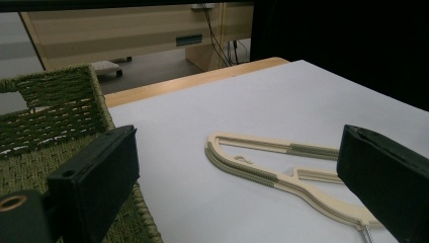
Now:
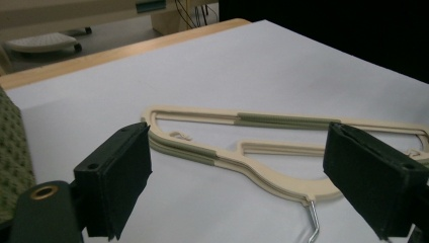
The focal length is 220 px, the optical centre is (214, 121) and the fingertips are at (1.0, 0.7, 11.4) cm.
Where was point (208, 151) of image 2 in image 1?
[269, 174]
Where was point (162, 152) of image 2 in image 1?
[228, 172]
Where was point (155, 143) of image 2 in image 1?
[221, 164]
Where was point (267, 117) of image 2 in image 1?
[317, 149]
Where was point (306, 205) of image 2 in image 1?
[360, 229]
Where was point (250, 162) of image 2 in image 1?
[307, 187]
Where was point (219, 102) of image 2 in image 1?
[271, 133]
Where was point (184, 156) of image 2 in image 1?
[248, 177]
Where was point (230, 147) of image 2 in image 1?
[286, 172]
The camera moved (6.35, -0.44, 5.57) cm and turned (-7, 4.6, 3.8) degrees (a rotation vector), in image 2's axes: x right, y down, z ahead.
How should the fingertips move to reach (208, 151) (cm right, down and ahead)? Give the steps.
In image 1: (269, 174)
Lens distortion: small
Corrected for the turn = (269, 174) rotated by (7, -4.6, -3.8) degrees = (252, 143)
Parallax in x = 252 - 208 = 44 px
Pixels from centre = 252 - 214 = 38 px
Depth = (focal length · move right - pixels from centre · move ahead) / parallax = (220 · 6.35 - 38 · 5.57) / 44 = (1397 - 211.66) / 44 = 1185.34 / 44 = 26.9 cm
Right of the camera = (x - centre x) · depth / focal length = (208 - 214) · 26.9 / 220 = -0.7 cm
Down from the camera = (y - centre y) · depth / focal length = (151 - 121) · 26.9 / 220 = 3.7 cm
Offset = (right, down, depth) - fingertips = (-0.7, 3.7, 26.9) - (1.0, 0.7, 11.4) = (-1.7, 3.0, 15.5) cm
Between the fingers? no
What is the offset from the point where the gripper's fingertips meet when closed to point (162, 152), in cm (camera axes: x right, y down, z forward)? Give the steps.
In image 1: (228, 172)
Lens distortion: small
Corrected for the turn = (228, 172) rotated by (7, -4.6, -3.8) degrees = (213, 144)
Parallax in x = 213 - 162 = 51 px
Pixels from centre = 213 - 214 = -1 px
Depth = (focal length · move right - pixels from centre · move ahead) / parallax = (220 · 6.35 - (-1) · 5.57) / 51 = (1397 - (-5.57)) / 51 = 1402.57 / 51 = 27.5 cm
Right of the camera = (x - centre x) · depth / focal length = (162 - 214) · 27.5 / 220 = -6.5 cm
Down from the camera = (y - centre y) · depth / focal length = (152 - 121) · 27.5 / 220 = 3.9 cm
Offset = (right, down, depth) - fingertips = (-6.5, 3.9, 27.5) - (1.0, 0.7, 11.4) = (-7.5, 3.2, 16.1) cm
Between the fingers? no
